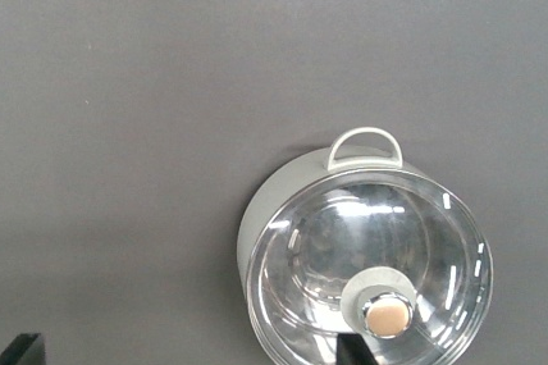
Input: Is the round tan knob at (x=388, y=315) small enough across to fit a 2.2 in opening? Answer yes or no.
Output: yes
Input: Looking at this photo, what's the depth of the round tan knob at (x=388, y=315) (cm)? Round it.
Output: 42 cm
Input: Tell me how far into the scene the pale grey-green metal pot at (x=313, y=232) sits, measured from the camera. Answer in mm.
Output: 581 mm
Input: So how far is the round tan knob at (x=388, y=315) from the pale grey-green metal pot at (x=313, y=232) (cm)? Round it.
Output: 17 cm
